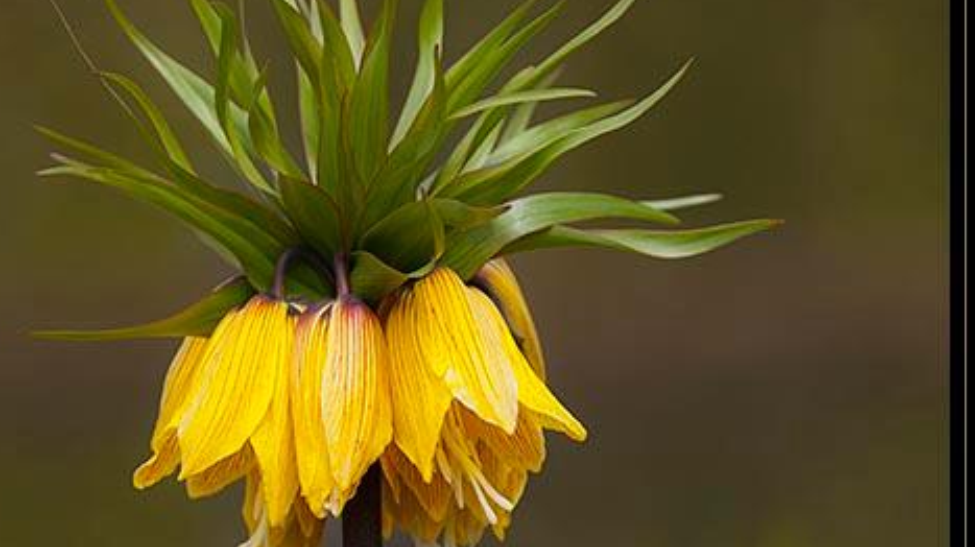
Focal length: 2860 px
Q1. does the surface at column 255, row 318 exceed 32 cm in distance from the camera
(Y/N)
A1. Y

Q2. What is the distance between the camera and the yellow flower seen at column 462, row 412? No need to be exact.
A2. 64 cm

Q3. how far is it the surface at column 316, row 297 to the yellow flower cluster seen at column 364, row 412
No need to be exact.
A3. 3 cm

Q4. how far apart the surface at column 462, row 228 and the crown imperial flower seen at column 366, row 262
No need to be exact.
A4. 2 cm

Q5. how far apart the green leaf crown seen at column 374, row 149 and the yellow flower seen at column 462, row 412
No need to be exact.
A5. 6 cm

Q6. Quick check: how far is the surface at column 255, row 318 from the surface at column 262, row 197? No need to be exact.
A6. 3 cm

